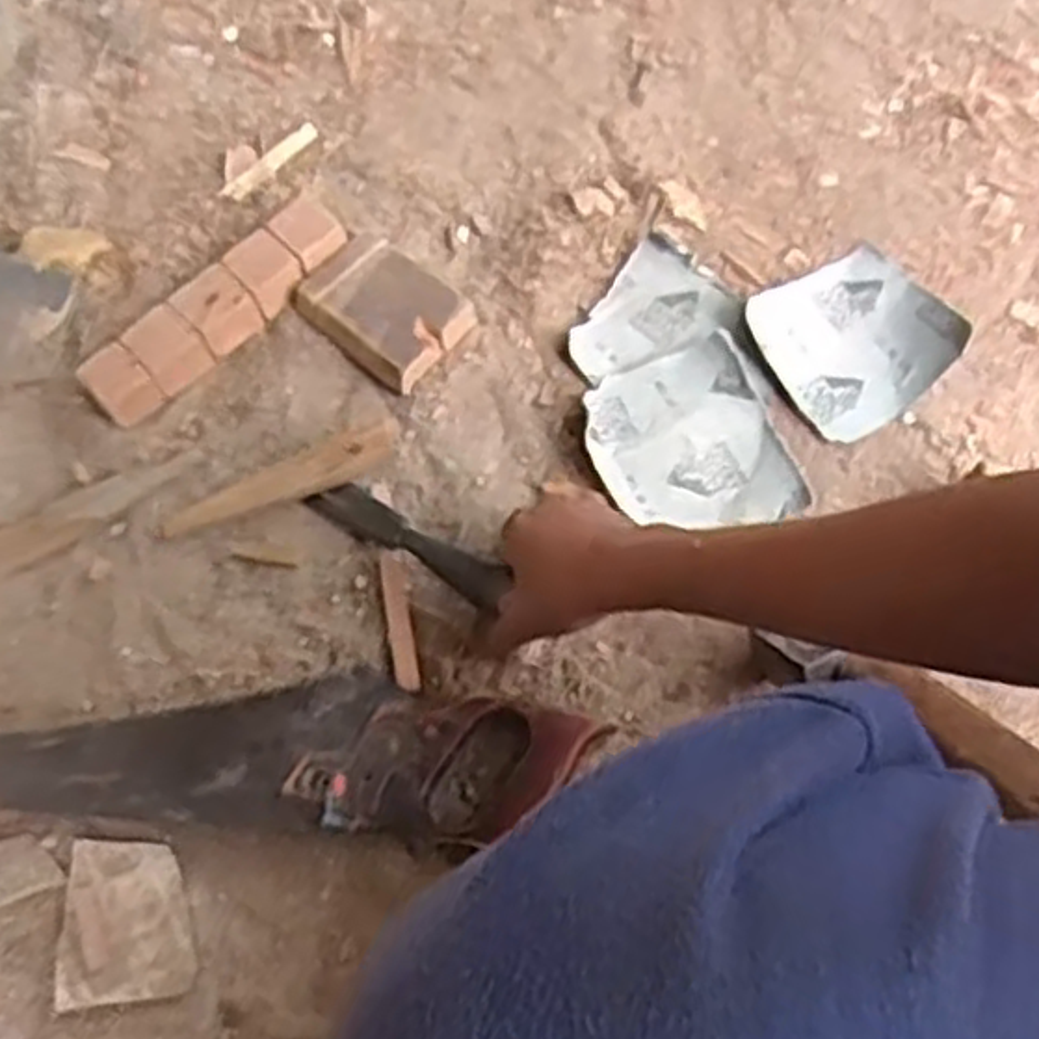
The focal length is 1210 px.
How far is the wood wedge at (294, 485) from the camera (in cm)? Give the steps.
Edge pixels: (161, 527), (398, 437)
Physical span ≈ 15.3 cm
Span in pixels = √((398 - 161)² + (527 - 437)²) = 254 px
Depth = focal length · physical span / span in pixels = 1210 · 15.3 / 254 = 72.9 cm
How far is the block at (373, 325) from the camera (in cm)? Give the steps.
Edge pixels: (329, 260), (441, 361)
Physical span ≈ 9.5 cm
Span in pixels = √((441 - 329)² + (361 - 260)²) = 151 px
Depth = focal length · physical span / span in pixels = 1210 · 9.5 / 151 = 76.1 cm
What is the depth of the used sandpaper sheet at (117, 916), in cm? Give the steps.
Edge pixels: (125, 841), (125, 1006)
Physical span ≈ 8.7 cm
Span in pixels = 1006 - 841 = 165 px
Depth = focal length · physical span / span in pixels = 1210 · 8.7 / 165 = 63.8 cm
